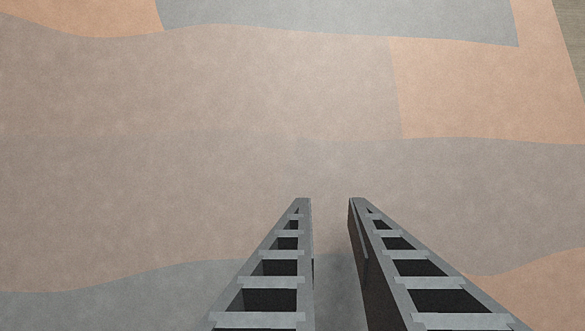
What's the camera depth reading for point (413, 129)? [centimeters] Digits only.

13.8

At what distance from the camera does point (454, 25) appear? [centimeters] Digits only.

15.7

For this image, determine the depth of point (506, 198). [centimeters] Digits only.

13.3

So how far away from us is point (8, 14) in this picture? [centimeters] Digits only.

13.2

